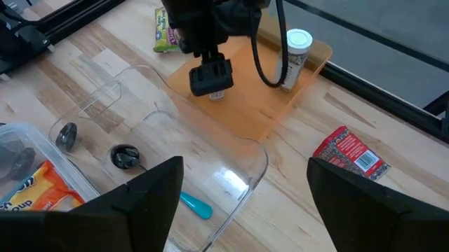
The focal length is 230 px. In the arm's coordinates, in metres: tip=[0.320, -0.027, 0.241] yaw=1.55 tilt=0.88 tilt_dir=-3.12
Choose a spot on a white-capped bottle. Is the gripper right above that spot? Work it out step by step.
White-capped bottle: pixel (295, 57)
Going straight down, the gripper lands at: (240, 227)
Gap right in the image ≈ 0.093 m
Gap up in the image ≈ 0.243 m
Image right, in the arm's axes = (cos(yaw), sin(yaw)) = (cos(1.55), sin(1.55)) = (0.021, 1.000)
Image up, in the arm's axes = (-sin(yaw), cos(yaw)) = (-1.000, 0.021)
Move = gap right · image right + gap up · image up = 0.093 · (0.021, 1.000) + 0.243 · (-1.000, 0.021) = (-0.241, 0.098) m
Goal = tip + move = (0.320, -0.027) + (-0.241, 0.098) = (0.079, 0.071) m
Length of the move = √((-0.241)² + 0.098²) = 0.260 m
Lined up (within 0.02 m)? 0.260 ≥ 0.02, so no
